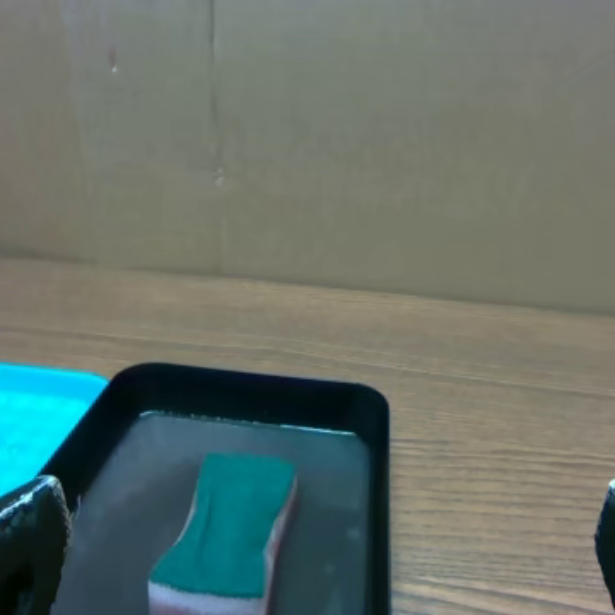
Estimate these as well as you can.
**If the robot grabbed at the view's centre and missed the sponge, on which side of the sponge did that attempt land, right or left?**
right

**To reach the sponge from the image centre, should the gripper move towards or away from the image's left edge?**
towards

**If this photo were flipped top-to-bottom, on which side of centre would the black tray at column 173, row 412 be: left or right?**
left

